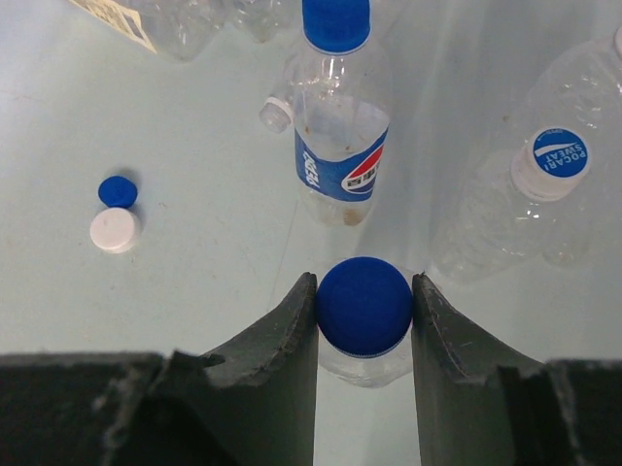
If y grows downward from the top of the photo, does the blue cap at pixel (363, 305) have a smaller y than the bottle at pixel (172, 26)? no
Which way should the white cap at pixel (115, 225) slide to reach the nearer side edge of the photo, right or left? left
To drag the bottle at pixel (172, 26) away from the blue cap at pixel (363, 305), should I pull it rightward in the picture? no
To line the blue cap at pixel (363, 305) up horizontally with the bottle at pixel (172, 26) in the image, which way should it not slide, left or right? right
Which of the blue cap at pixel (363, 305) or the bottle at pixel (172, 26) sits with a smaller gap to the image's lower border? the blue cap
